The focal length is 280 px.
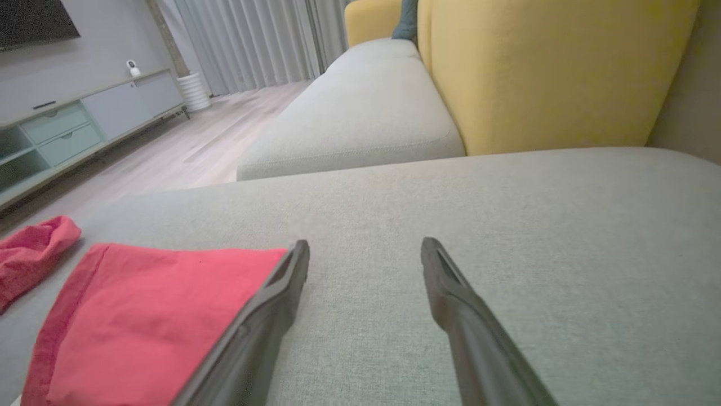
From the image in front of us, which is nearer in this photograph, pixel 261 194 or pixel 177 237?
pixel 177 237

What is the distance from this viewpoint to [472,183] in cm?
35.3

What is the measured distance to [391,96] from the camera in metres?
0.821

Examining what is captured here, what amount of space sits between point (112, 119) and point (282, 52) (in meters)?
2.068

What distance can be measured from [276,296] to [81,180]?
274.6 centimetres

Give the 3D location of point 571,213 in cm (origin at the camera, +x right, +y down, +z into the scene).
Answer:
(21.5, -1.2, 27.9)

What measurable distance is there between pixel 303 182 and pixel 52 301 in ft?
1.140

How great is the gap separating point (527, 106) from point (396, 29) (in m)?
2.106

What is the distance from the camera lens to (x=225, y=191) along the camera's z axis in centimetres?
48.4

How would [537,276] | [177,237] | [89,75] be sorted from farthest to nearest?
[89,75] > [177,237] > [537,276]

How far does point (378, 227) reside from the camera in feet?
1.003

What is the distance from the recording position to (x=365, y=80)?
3.410 feet

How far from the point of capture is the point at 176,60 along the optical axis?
2.909 meters

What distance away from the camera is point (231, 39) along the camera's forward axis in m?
3.340

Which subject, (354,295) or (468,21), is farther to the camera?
(468,21)

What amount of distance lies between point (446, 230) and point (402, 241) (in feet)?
0.154

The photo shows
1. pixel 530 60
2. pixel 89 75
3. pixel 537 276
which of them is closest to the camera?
pixel 537 276

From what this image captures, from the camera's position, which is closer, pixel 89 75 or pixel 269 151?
pixel 269 151

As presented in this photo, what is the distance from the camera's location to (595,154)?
0.385 meters

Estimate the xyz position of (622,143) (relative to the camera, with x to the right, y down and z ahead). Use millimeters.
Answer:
(477, -150, 486)

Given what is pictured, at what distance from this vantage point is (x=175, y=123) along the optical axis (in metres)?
2.837

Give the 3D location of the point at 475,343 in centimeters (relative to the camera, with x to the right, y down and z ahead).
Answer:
(2.8, 2.9, 6.7)

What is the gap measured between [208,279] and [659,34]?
682 mm
